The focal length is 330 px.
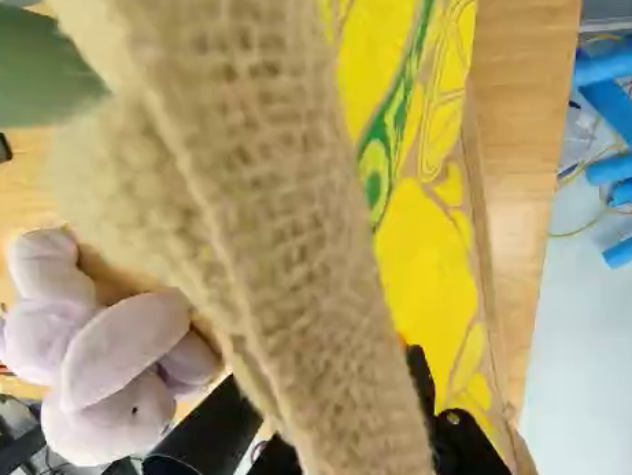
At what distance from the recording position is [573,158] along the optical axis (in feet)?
1.906

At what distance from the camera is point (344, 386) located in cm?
7.8

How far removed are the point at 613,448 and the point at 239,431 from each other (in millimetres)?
1529

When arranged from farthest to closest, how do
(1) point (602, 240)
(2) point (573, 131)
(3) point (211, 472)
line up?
1. (1) point (602, 240)
2. (2) point (573, 131)
3. (3) point (211, 472)

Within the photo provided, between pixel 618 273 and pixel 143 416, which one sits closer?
pixel 143 416

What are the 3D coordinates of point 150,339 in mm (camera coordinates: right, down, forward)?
(-195, 123, 415)

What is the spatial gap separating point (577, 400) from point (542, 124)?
1.282 metres

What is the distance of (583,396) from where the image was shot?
0.993 metres

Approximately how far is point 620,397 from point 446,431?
1443 mm

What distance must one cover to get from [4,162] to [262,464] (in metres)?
0.608

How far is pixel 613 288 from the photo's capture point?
0.874 m

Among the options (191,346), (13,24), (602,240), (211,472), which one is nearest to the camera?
(13,24)

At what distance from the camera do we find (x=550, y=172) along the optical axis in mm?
277

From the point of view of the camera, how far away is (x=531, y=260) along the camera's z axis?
304 millimetres

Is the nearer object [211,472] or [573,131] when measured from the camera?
[211,472]

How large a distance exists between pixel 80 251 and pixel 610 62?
104.6cm

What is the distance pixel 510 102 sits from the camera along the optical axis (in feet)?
0.902

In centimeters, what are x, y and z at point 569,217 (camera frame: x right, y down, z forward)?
(75.9, -6.7, 87.4)

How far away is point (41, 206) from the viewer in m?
0.530

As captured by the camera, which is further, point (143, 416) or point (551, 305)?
point (551, 305)

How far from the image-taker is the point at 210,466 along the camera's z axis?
1.082 feet

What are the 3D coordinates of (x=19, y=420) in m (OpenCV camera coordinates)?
(-1.990, 1.247, 2.382)

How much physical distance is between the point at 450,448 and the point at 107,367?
396 millimetres
